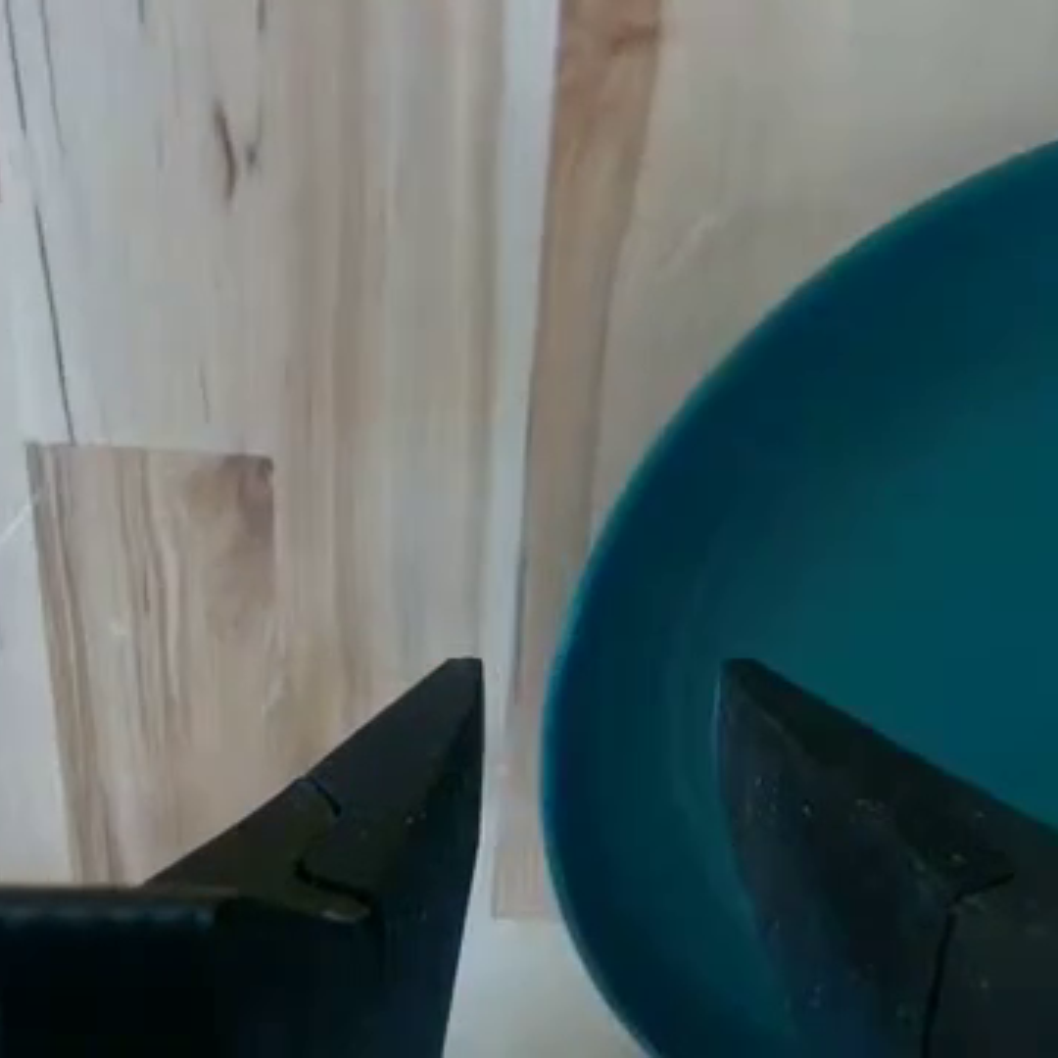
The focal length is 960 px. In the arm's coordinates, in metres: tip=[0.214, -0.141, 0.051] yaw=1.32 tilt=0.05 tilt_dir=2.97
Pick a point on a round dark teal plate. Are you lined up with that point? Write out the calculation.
Round dark teal plate: pixel (1044, 495)
Spot straight below the gripper: (594, 589)
Error right in the image: about 0.080 m
Error up in the image: about 0.008 m
Image right, in the arm's axes = (cos(yaw), sin(yaw)) = (cos(1.32), sin(1.32)) = (0.248, 0.969)
Image up, in the arm's axes = (-sin(yaw), cos(yaw)) = (-0.969, 0.248)
Move = error right * image right + error up * image up = 0.080 * (0.248, 0.969) + 0.008 * (-0.969, 0.248) = (0.012, 0.080) m
Goal = tip + move = (0.214, -0.141) + (0.012, 0.080) = (0.226, -0.061) m
Distance to move = sqrt(0.012^2 + 0.080^2) = 0.081 m
Lined up (within 0.02 m)? 0.081 >= 0.02, so no
